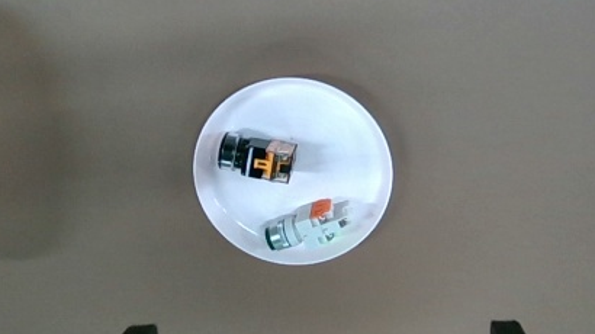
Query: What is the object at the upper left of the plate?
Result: It is a mostly black part with an orange piece and a round end, which looks like an electrical push-button switch.
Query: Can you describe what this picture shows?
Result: Two small electrical-looking parts lie on a round white plate, seen from above. One is mostly black with an orange piece, and the other is mostly white with an orange-red piece. The plate sits on a plain brownish-grey surface, and small dark shapes poke in at the bottom edge.
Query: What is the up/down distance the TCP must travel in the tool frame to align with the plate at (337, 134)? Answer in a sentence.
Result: The up/down move of the end effector in its own frame that lines it up with the plate at (337, 134) is 1.2 centimeters up.
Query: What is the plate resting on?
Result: The plate is resting on a plain brownish-grey surface.
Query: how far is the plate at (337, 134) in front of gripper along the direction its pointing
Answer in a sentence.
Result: Along the tool axis, the plate at (337, 134) sits beyond the tool tip by 36.7 centimeters.
